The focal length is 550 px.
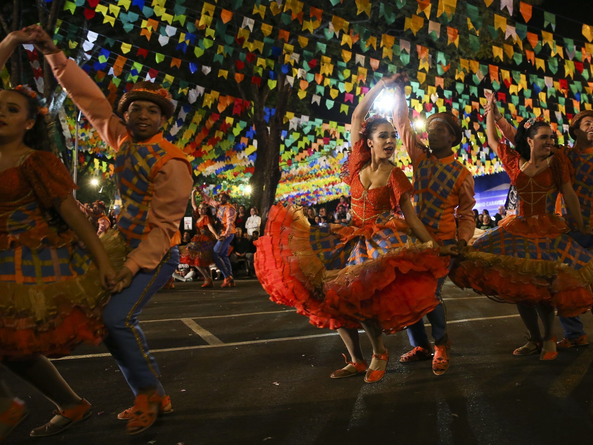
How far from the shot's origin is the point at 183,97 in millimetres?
19621

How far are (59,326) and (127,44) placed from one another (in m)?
11.0

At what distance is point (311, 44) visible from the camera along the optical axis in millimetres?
17761

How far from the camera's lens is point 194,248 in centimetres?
1173

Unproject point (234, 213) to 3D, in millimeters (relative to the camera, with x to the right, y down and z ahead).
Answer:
(-1287, -185, 11386)

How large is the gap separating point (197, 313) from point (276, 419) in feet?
15.4

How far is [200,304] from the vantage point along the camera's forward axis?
8920 millimetres

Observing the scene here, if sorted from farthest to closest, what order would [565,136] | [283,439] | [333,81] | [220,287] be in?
[565,136] > [333,81] > [220,287] > [283,439]

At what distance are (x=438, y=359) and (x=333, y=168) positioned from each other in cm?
3335

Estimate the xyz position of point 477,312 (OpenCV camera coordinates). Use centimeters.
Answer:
(243, 121, 746)

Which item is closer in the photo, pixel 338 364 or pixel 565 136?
pixel 338 364

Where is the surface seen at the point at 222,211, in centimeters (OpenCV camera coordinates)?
(-154, -23, 1154)

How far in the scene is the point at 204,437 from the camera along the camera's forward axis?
119 inches

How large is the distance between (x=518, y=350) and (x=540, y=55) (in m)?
18.2

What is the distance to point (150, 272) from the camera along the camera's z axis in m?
3.21

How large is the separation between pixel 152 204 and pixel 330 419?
1.65 metres

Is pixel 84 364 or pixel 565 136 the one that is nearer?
pixel 84 364

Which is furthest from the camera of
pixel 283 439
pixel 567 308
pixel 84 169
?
pixel 84 169

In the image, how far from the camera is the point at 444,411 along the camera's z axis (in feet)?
11.2

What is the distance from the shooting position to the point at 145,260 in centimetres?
312

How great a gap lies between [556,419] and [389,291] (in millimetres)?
1229

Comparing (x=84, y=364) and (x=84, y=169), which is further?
(x=84, y=169)

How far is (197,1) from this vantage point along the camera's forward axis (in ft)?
49.5
